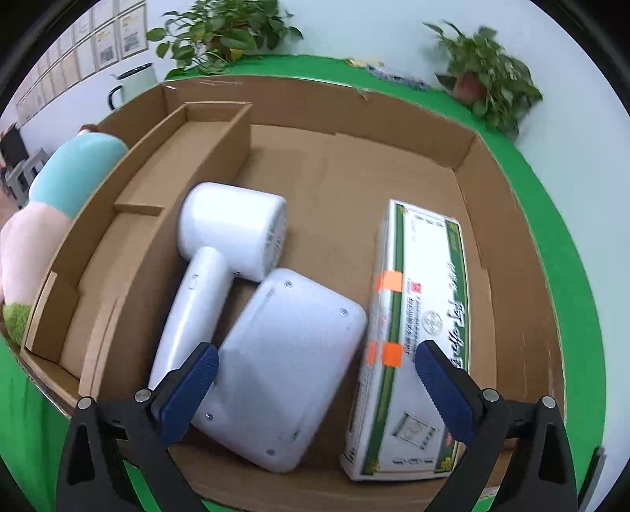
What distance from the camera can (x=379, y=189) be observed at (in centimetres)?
23.7

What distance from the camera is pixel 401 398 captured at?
0.348 ft

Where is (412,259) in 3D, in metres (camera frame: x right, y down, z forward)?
(0.061, -0.009, 0.144)

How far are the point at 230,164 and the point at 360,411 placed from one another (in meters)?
0.21

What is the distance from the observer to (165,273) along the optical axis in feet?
0.42

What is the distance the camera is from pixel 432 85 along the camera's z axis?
618mm

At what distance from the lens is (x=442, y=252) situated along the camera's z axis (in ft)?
0.49

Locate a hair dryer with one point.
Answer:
[221,252]

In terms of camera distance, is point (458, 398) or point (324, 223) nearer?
point (458, 398)

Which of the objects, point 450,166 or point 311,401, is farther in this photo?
point 450,166

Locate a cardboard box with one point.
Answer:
(468,154)

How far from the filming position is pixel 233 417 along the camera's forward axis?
0.10 meters

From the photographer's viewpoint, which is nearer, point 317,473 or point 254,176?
point 317,473

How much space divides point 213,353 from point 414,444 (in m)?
0.11

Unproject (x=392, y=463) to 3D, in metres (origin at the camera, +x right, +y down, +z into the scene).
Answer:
(0.039, 0.096, 0.089)

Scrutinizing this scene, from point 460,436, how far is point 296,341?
0.292 feet

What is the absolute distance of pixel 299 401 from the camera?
0.10 m

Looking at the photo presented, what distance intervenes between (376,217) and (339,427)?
7.08 inches

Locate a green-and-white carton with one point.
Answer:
(417,338)

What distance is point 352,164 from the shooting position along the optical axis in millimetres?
250
